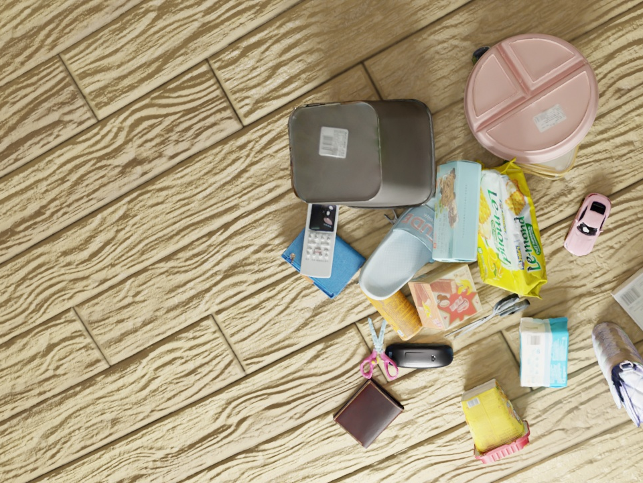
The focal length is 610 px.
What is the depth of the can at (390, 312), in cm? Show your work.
Edge pixels: (367, 295), (406, 340)
True span across the view ~ 11.6 cm
Span in pixels = sqrt((406 - 367)**2 + (340 - 295)**2) = 60 px
Distance = focal length * true span / span in pixels = 610 * 11.6 / 60 = 117.9 cm
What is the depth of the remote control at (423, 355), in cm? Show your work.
Edge pixels: (386, 354), (453, 356)
True span across the view ~ 13.2 cm
Span in pixels = sqrt((453 - 386)**2 + (356 - 354)**2) = 67 px
Distance = focal length * true span / span in pixels = 610 * 13.2 / 67 = 120.2 cm
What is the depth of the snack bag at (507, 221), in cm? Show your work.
Edge pixels: (505, 163), (532, 297)
True span across the view ~ 24.3 cm
Span in pixels = sqrt((532 - 505)**2 + (297 - 163)**2) = 137 px
Distance = focal length * true span / span in pixels = 610 * 24.3 / 137 = 108.2 cm
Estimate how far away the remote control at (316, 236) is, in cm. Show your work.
Edge pixels: (323, 204), (314, 277)
True span across the view ~ 13.8 cm
Span in pixels = sqrt((323 - 314)**2 + (277 - 204)**2) = 74 px
Distance = focal length * true span / span in pixels = 610 * 13.8 / 74 = 113.8 cm
